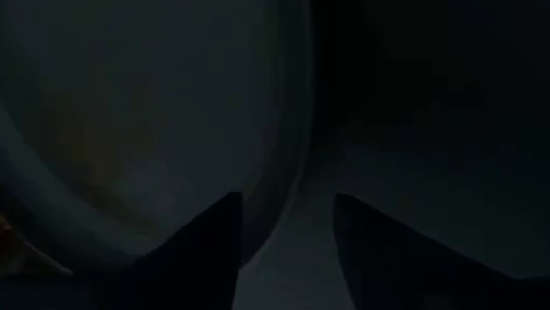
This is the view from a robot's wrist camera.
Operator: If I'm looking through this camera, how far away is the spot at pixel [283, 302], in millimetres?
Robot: 190 mm
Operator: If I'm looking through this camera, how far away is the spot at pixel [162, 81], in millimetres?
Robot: 163 mm
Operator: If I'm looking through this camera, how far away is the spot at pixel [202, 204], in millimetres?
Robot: 181 mm
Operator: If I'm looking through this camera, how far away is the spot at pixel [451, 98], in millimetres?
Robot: 121 mm
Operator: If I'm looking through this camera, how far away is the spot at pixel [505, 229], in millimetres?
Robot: 131 mm
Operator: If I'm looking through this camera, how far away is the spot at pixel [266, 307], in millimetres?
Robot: 197 mm
